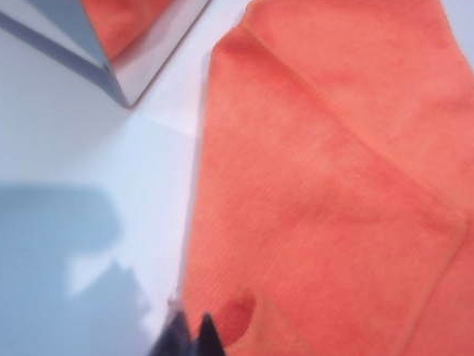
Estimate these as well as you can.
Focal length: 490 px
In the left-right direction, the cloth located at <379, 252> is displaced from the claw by 7.4 cm to the right.
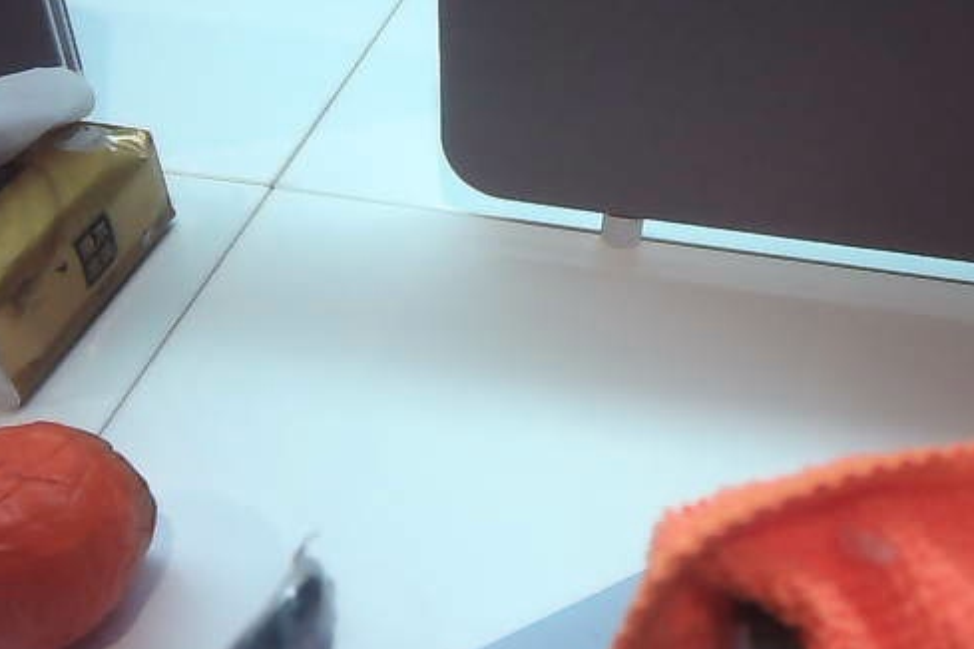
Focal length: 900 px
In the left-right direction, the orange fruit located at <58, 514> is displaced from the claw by 15.5 cm to the left.
